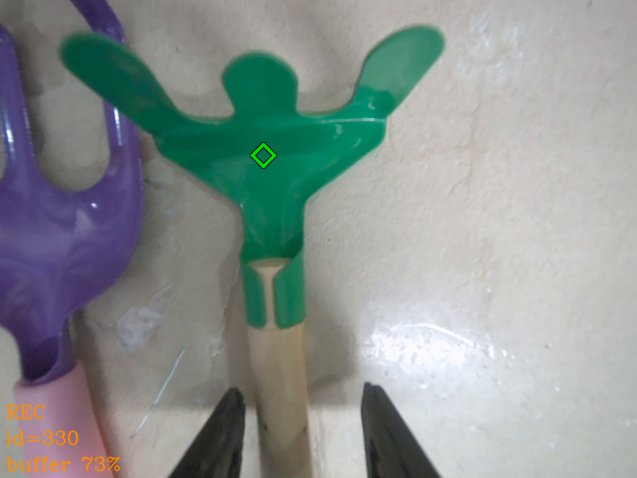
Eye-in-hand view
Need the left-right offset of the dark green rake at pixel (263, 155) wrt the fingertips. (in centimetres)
Left: 1.3 cm.
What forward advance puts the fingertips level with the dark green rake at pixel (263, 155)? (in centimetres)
Approximately 2.4 cm.
